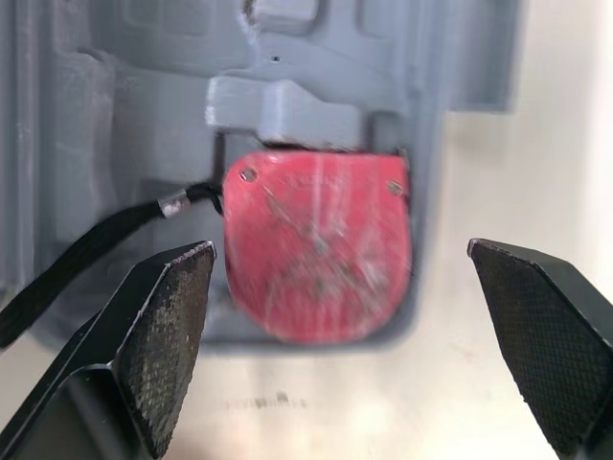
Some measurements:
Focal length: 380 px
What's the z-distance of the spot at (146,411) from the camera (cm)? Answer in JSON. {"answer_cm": 6.1}
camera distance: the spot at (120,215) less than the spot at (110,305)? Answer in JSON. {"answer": false}
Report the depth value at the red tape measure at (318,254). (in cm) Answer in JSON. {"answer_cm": 10.8}
